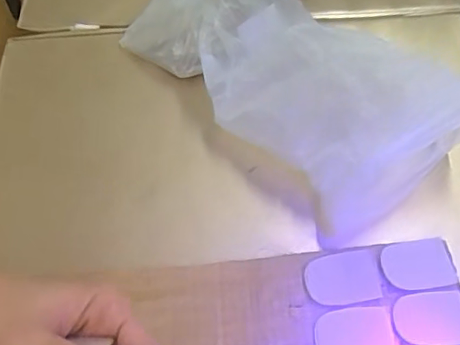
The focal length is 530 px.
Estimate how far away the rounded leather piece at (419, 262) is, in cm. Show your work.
Opposite edges: (380, 266), (454, 266)
Physical span ≈ 4.9 cm
Span in the image = 454 − 380 = 74 px
Depth = focal length × physical span ÷ span in the image = 530 × 4.9 ÷ 74 = 35.1 cm
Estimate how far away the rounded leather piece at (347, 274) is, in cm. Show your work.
Opposite edges: (304, 284), (379, 272)
Physical span ≈ 5.0 cm
Span in the image = √((379 − 304)² + (284 − 272)²) = 76 px
Depth = focal length × physical span ÷ span in the image = 530 × 5.0 ÷ 76 = 34.9 cm
